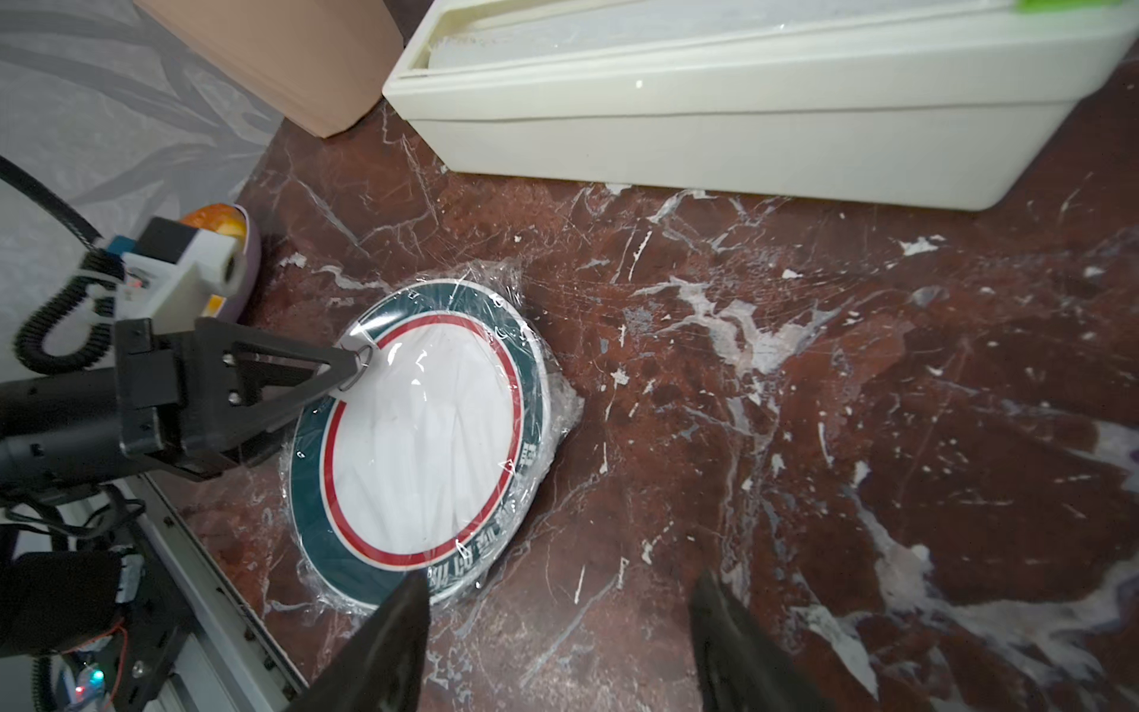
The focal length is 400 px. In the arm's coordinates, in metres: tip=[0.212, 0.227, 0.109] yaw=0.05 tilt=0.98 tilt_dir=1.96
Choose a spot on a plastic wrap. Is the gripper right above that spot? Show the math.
Plastic wrap: at (417, 461)
Where the gripper would land: (660, 575)
Error right in the image ≈ -0.139 m
Error up in the image ≈ 0.056 m
Image right, in the arm's axes = (cos(yaw), sin(yaw)) = (cos(0.05), sin(0.05)) = (0.999, 0.050)
Image up, in the arm's axes = (-sin(yaw), cos(yaw)) = (-0.050, 0.999)
Move = error right * image right + error up * image up = -0.139 * (0.999, 0.050) + 0.056 * (-0.050, 0.999) = (-0.142, 0.049) m
Target = tip + move = (0.212, 0.227) + (-0.142, 0.049) = (0.070, 0.276) m
Length of the move = sqrt((-0.142)^2 + 0.049^2) = 0.150 m
Lined up (within 0.02 m)? 0.150 >= 0.02, so no
